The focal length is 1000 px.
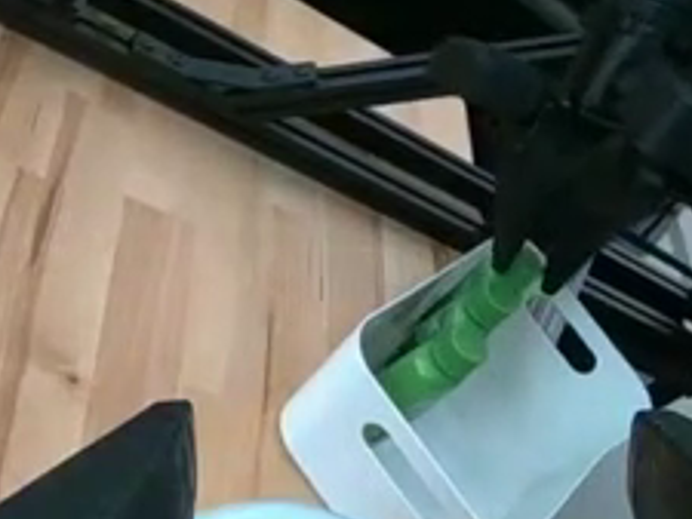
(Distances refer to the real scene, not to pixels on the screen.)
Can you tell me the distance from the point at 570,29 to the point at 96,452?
86.0 cm

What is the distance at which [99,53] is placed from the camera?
0.568 m

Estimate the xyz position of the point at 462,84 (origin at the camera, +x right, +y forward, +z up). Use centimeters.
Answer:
(5.6, 48.2, 8.4)

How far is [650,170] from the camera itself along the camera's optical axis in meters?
0.483

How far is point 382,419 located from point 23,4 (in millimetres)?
301

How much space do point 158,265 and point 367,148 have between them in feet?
0.710

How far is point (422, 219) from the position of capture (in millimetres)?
682

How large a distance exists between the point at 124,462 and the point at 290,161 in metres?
0.553

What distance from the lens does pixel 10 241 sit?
472mm

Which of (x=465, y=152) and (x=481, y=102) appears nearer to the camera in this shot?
(x=481, y=102)

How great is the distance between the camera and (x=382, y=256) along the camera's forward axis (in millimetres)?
648

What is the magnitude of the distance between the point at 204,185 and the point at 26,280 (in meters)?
0.143

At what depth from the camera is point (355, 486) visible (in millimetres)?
481

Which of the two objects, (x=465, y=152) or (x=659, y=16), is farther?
(x=465, y=152)

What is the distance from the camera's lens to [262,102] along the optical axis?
1.969 ft

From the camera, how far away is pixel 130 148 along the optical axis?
21.91 inches

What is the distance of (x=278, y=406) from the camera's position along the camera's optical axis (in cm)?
51.9

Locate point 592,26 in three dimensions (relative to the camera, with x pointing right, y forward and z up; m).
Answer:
(0.121, 0.494, 0.115)

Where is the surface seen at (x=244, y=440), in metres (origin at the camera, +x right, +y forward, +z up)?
(-0.051, 0.494, -0.090)

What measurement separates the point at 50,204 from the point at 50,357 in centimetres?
8.9

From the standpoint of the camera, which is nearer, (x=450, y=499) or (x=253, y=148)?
(x=450, y=499)
